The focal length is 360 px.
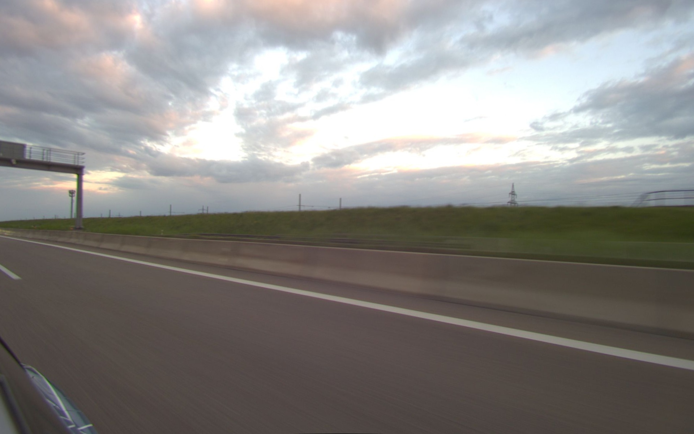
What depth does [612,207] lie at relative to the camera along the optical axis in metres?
25.3

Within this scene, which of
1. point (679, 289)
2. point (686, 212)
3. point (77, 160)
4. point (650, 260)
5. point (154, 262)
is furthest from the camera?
point (77, 160)

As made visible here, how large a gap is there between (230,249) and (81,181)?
77.3ft

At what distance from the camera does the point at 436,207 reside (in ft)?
117

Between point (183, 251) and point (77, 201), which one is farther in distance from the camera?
point (77, 201)

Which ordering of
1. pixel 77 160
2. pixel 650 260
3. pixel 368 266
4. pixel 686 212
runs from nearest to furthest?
pixel 650 260, pixel 368 266, pixel 686 212, pixel 77 160

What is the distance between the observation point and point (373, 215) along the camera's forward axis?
3902 cm

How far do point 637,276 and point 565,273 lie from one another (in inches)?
33.4

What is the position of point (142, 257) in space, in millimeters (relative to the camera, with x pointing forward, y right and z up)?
(15944, -8784, -1781)

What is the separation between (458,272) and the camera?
661 centimetres

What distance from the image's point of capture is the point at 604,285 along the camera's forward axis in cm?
517

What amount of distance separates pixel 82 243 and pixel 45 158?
8.32 meters

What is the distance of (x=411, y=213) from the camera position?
35878mm

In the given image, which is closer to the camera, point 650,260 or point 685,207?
point 650,260

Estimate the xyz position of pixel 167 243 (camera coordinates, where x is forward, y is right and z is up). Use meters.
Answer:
(14.90, -7.21, -1.14)

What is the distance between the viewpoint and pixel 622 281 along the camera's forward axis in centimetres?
503

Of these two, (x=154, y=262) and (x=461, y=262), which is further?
(x=154, y=262)

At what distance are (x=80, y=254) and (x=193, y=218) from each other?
2010 inches

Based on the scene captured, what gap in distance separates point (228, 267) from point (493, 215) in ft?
81.0

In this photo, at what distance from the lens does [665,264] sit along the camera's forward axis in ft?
16.6

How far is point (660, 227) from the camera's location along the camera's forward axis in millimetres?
21966

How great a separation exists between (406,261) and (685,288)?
4114mm

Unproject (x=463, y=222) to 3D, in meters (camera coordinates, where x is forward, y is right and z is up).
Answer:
(30.75, 10.36, -0.58)
